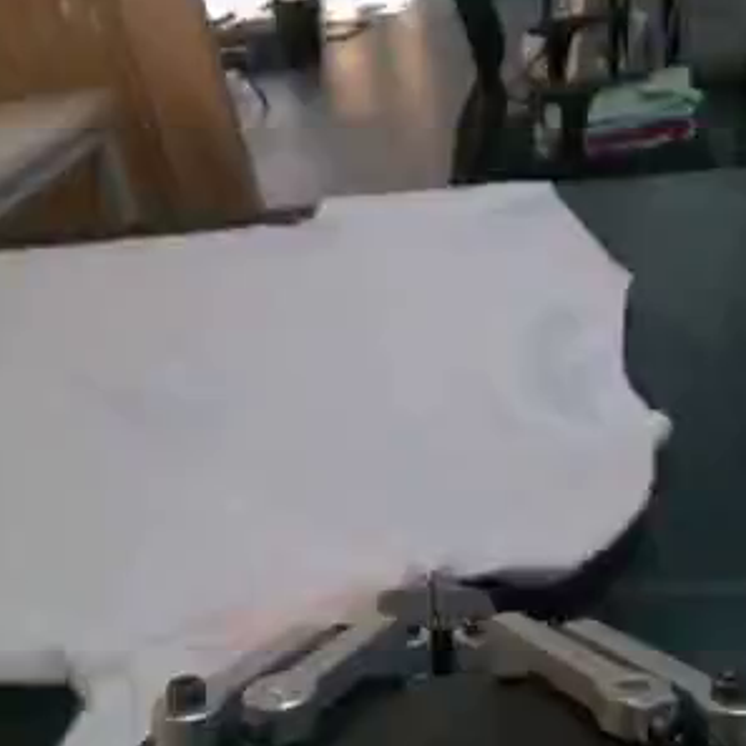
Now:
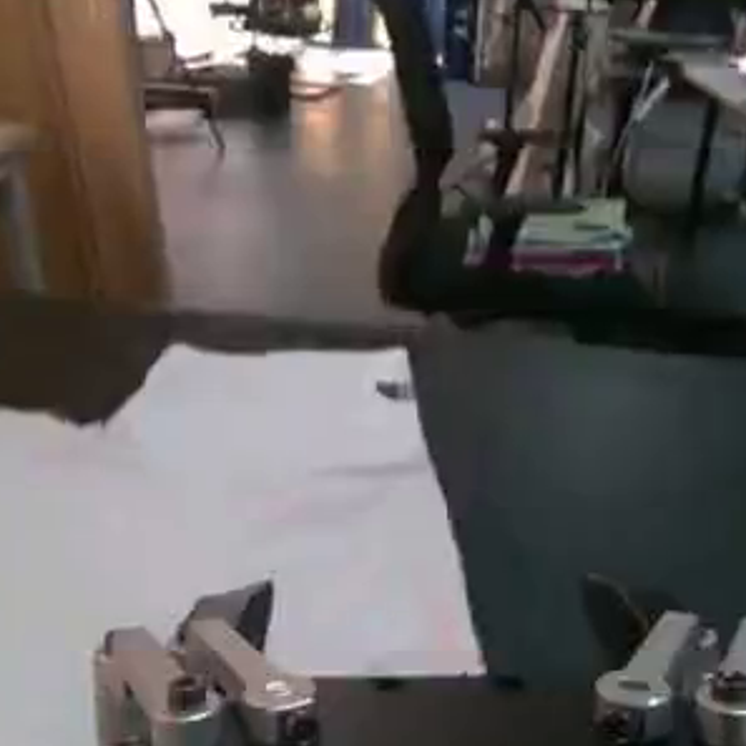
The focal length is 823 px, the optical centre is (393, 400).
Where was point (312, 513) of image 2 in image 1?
[489, 334]
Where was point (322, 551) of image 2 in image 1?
[508, 358]
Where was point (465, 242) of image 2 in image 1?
[533, 136]
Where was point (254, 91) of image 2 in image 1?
[284, 41]
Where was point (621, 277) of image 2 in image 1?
[695, 142]
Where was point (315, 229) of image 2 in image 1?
[372, 164]
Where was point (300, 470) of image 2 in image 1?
[466, 306]
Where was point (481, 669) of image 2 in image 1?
[674, 418]
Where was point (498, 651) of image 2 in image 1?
[686, 405]
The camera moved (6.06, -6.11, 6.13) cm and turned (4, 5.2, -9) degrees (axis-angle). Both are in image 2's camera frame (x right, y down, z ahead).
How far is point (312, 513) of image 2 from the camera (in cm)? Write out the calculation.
In image 1: (489, 334)
Lens distortion: small
Without the rotation = (489, 334) rotated by (-4, -5.2, 9) degrees = (419, 401)
Disparity in y = 401 - 513 = -112 px
Pixels from centre = 401 - 400 = 1 px
Depth = (focal length * move down - pixels from centre * move ahead) / disparity = (823 * (-6.11) - 1 * 6.13) / (-112) = (-5028.53 - 6.13) / (-112) = -5034.66 / (-112) = 45.0 cm
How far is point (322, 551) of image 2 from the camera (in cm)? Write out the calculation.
In image 1: (508, 358)
Lens distortion: small
Without the rotation = (508, 358) rotated by (-4, -5.2, 9) degrees = (433, 428)
Disparity in y = 428 - 551 = -123 px
Pixels from centre = 428 - 400 = 28 px
Depth = (focal length * move down - pixels from centre * move ahead) / disparity = (823 * (-6.11) - 28 * 6.13) / (-123) = (-5028.53 - 171.64) / (-123) = -5200.17 / (-123) = 42.3 cm
